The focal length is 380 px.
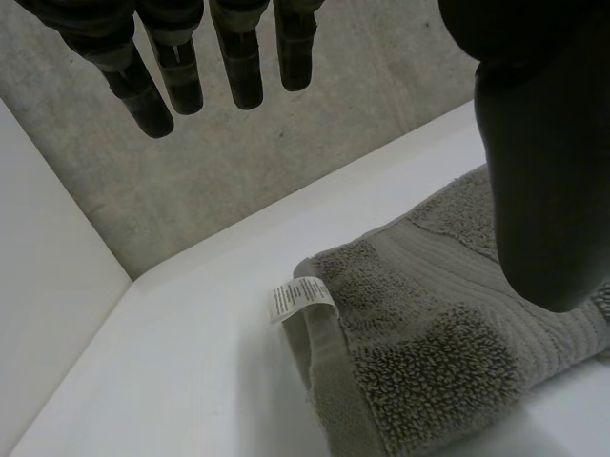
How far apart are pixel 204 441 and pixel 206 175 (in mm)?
502

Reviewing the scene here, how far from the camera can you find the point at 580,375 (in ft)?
0.453

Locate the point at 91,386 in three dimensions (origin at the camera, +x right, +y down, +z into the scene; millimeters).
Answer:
(-200, 145, 347)

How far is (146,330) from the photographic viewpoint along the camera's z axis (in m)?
0.402

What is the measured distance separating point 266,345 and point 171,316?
0.186 meters

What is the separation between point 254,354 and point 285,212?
1.087 ft

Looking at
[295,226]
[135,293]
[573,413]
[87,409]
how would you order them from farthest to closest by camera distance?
1. [135,293]
2. [295,226]
3. [87,409]
4. [573,413]

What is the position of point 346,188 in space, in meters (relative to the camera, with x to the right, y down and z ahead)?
(0.056, -0.060, 0.522)

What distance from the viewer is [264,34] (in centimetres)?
59.9

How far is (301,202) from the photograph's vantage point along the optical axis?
1.886 feet

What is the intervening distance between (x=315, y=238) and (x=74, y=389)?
0.910 feet

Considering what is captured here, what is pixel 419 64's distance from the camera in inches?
25.61

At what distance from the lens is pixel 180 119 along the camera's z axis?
613 mm

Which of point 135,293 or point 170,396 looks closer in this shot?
point 170,396

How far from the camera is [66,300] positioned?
0.467 meters

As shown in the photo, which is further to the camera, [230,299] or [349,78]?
[349,78]

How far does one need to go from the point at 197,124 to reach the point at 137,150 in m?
0.109

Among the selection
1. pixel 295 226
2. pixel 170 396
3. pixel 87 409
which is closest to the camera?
pixel 170 396

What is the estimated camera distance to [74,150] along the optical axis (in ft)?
1.979

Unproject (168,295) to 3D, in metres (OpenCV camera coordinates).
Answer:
(-0.175, 0.082, 0.475)

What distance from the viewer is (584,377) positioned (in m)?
0.138

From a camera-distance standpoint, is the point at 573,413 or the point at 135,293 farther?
the point at 135,293

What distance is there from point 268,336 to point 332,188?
1.107 ft
